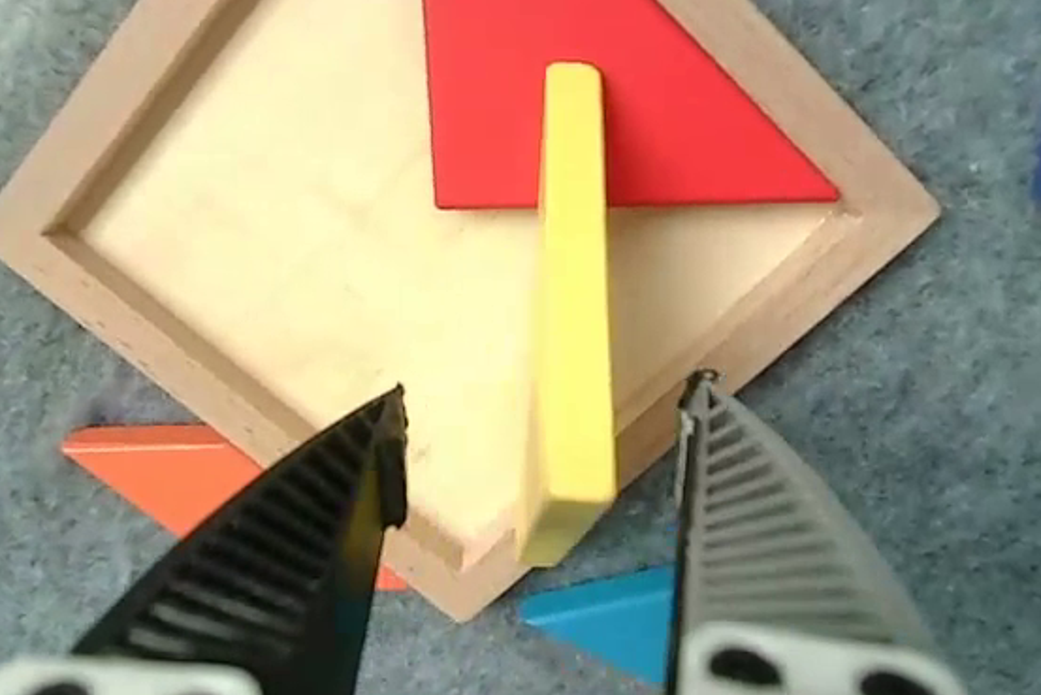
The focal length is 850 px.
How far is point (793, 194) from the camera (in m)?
0.14
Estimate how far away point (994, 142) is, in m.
0.14
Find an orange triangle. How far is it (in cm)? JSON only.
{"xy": [177, 473], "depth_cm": 16.5}
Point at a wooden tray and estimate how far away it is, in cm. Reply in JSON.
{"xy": [223, 206], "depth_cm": 15.5}
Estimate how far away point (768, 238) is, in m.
0.15
